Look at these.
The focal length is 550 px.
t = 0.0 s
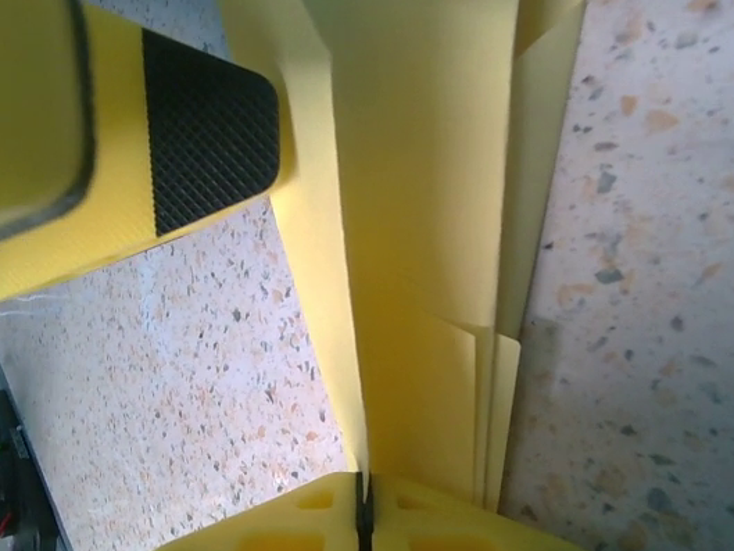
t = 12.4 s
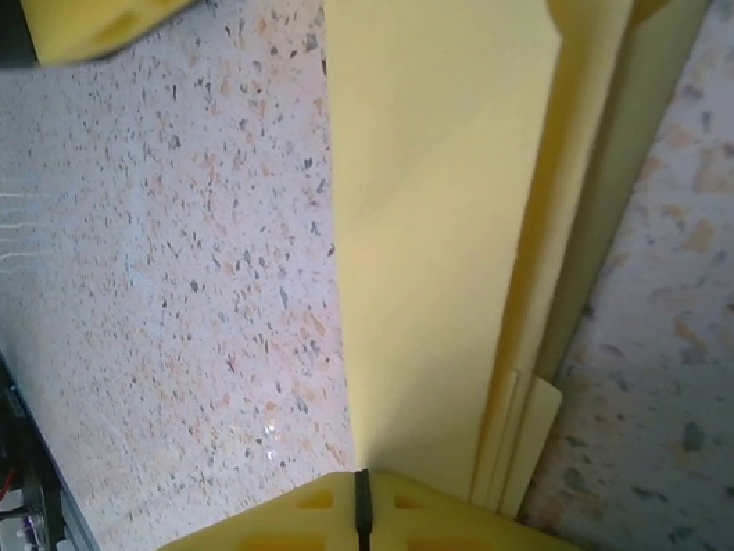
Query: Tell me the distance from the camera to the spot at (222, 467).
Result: 0.145 metres.
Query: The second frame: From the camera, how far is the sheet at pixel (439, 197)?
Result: 0.071 metres.
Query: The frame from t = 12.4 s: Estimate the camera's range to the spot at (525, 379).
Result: 0.067 metres.
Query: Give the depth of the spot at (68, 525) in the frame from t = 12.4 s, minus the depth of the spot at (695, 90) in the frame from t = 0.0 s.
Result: 0.273 metres.
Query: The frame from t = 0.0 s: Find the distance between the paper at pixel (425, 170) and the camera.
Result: 0.080 metres.
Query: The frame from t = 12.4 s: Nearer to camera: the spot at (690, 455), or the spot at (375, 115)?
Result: The spot at (690, 455).
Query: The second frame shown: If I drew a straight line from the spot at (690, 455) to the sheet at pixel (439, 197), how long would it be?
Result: 0.041 metres.
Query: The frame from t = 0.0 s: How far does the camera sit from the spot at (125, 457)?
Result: 0.215 metres.
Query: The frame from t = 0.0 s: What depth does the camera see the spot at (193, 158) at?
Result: 0.079 metres.
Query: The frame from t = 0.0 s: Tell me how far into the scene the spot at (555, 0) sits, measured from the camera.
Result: 0.072 metres.
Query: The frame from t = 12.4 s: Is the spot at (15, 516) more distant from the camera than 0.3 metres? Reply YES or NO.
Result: YES.
